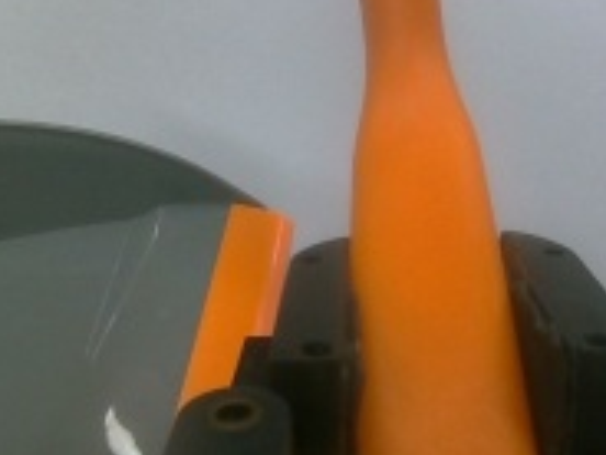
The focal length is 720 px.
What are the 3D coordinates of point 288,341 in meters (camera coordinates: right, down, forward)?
(-0.001, 0.013, 0.081)

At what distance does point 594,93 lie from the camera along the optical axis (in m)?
0.230

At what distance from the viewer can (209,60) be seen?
25.1 centimetres

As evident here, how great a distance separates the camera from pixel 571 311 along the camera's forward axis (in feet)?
0.267

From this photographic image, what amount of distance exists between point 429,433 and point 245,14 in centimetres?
22.0

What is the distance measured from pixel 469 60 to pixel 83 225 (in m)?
0.138

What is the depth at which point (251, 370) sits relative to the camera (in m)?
0.086

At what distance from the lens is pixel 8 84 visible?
247mm

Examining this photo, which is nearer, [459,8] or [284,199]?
[284,199]

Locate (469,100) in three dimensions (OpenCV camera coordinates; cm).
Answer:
(5.4, -4.1, 23.0)

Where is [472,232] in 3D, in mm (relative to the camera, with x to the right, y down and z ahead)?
(26, 1, 107)

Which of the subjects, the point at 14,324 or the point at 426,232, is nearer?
the point at 426,232

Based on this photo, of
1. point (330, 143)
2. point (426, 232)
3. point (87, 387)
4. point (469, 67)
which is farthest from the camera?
point (469, 67)

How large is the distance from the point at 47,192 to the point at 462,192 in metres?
0.126

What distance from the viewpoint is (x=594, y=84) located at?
233mm

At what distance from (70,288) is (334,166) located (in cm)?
7.9

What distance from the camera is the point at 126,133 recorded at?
0.226 metres

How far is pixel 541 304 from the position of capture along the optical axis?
8.4 cm

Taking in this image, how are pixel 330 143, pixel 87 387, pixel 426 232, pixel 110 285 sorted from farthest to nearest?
pixel 330 143 > pixel 110 285 > pixel 87 387 > pixel 426 232

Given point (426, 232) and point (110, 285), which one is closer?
point (426, 232)

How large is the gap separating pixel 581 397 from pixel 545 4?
0.750 feet

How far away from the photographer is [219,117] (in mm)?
229
